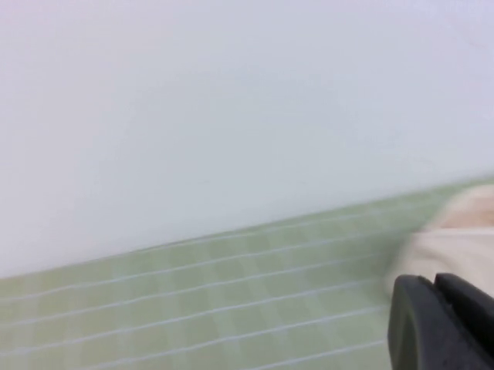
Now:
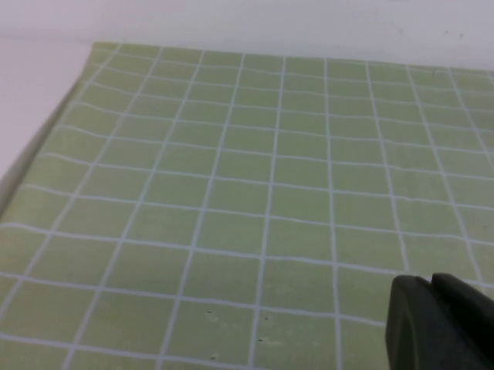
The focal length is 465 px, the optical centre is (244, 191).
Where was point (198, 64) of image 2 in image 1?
[39, 293]
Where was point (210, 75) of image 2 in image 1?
[53, 304]
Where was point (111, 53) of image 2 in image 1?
out of view
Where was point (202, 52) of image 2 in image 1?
[42, 275]
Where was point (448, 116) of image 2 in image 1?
[288, 281]
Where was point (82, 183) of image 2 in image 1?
out of view
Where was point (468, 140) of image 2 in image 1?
[310, 307]
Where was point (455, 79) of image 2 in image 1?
[287, 233]
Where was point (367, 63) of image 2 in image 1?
[208, 238]
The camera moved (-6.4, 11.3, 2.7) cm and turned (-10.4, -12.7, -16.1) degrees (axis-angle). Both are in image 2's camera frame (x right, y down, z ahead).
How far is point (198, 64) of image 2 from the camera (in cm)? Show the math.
Match in image 1: (39, 293)
Lens distortion: small
With the camera's turn undone = (39, 293) rotated by (10.4, 12.7, 16.1) degrees = (147, 162)
Shift in y = 162 − 64 = 98 px
Pixels from centre = 162 − 191 = -29 px
Depth = (focal length × move down − pixels from centre × move ahead) / shift = (465 × 11.3 − (-29) × 2.7) / 98 = (5254.5 − (-78.3)) / 98 = 5332.8 / 98 = 54.4 cm
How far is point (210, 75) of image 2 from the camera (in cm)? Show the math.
Match in image 1: (53, 304)
Lens distortion: small
With the camera's turn undone = (53, 304) rotated by (10.4, 12.7, 16.1) degrees = (156, 175)
Shift in y = 175 − 75 = 100 px
Pixels from centre = 175 − 191 = -16 px
Depth = (focal length × move down − pixels from centre × move ahead) / shift = (465 × 11.3 − (-16) × 2.7) / 100 = (5254.5 − (-43.2)) / 100 = 5297.7 / 100 = 53.0 cm
